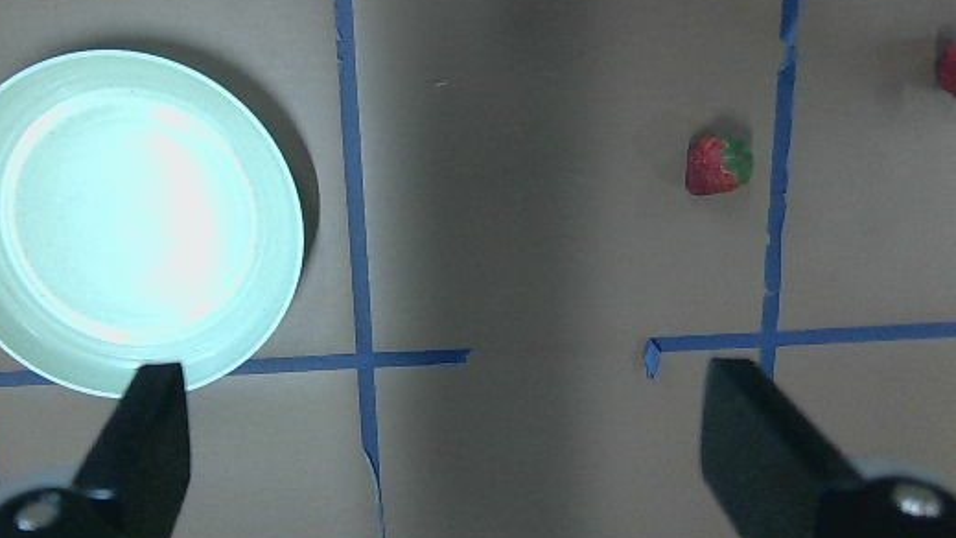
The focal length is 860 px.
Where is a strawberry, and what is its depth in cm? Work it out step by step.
Position in the image: (717, 161)
Edge pixels: (687, 164), (752, 164)
Size in pixels = 752 − 687 = 65 px
Real size ≈ 3.2 cm
Distance from the camera = focal length × real size / size in pixels = 860 × 3.2 / 65 = 42.3 cm
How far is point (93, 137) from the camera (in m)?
0.472
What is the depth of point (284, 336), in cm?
50.9
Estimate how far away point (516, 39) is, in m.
0.463
